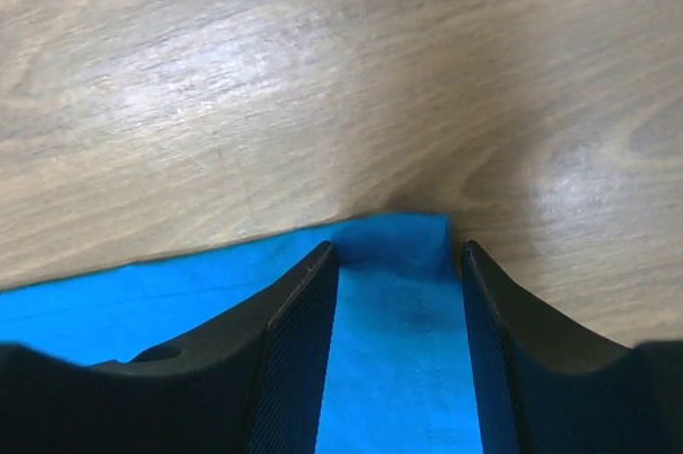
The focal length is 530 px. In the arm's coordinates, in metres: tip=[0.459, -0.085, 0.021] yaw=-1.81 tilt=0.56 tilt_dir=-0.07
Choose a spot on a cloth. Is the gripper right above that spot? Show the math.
Cloth: at (397, 421)
Spot straight below the gripper: (398, 246)
Gap right in the picture ≈ -0.003 m
Gap up in the picture ≈ -0.068 m
Picture right, in the arm's axes = (cos(yaw), sin(yaw)) = (cos(-1.81), sin(-1.81)) = (-0.237, -0.972)
Picture up, in the arm's axes = (-sin(yaw), cos(yaw)) = (0.972, -0.237)
Move = gap right × picture right + gap up × picture up = -0.003 × (-0.237, -0.972) + (-0.068) × (0.972, -0.237) = (-0.065, 0.019) m
Target = tip + move = (0.459, -0.085) + (-0.065, 0.019) = (0.394, -0.066) m
Distance to move = √((-0.065)² + 0.019²) = 0.068 m
Lined up (within 0.02 m)? 0.068 ≥ 0.02, so no
